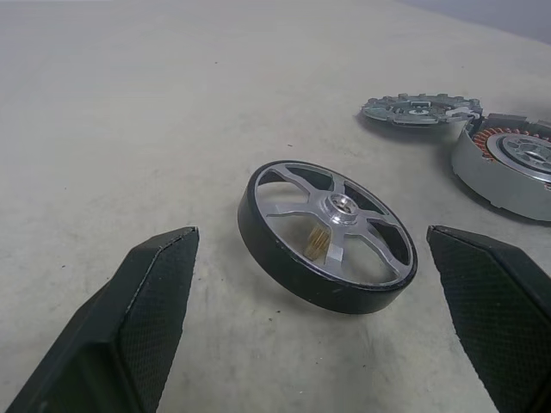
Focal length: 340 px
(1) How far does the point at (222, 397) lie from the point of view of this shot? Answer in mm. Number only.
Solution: 101
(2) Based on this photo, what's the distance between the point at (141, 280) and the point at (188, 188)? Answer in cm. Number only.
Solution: 10.8
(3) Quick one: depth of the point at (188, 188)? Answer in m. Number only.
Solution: 0.170
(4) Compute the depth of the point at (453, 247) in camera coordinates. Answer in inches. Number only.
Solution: 3.5
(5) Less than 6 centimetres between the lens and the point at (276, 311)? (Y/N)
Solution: N
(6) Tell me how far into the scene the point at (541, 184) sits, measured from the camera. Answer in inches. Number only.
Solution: 6.8
